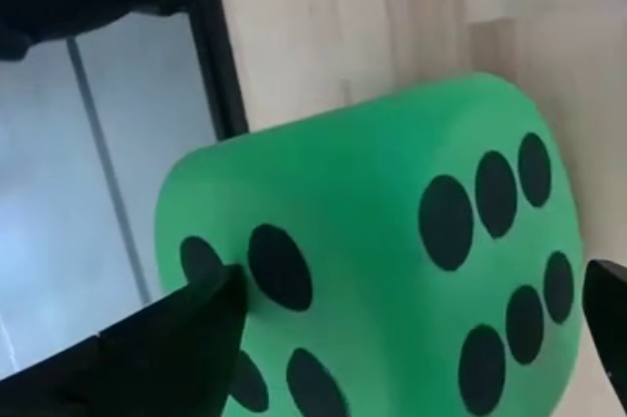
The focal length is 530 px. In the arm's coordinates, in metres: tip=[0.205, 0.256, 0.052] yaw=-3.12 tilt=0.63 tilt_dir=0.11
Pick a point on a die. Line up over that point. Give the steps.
Die: pixel (380, 238)
Spot straight below the gripper: (429, 295)
Gap right in the picture ~ -0.002 m
Gap up in the picture ~ 0.019 m
Picture right, in the arm's axes = (cos(yaw), sin(yaw)) = (cos(-3.12), sin(-3.12)) = (-1.000, -0.022)
Picture up, in the arm's axes = (-sin(yaw), cos(yaw)) = (0.022, -1.000)
Move = gap right * picture right + gap up * picture up = -0.002 * (-1.000, -0.022) + 0.019 * (0.022, -1.000) = (0.002, -0.019) m
Target = tip + move = (0.205, 0.256) + (0.002, -0.019) = (0.207, 0.237) m
Distance to move = sqrt(0.002**2 + (-0.019)**2) = 0.019 m
Lined up before the move (within 0.02 m)? 0.019 < 0.02, so yes
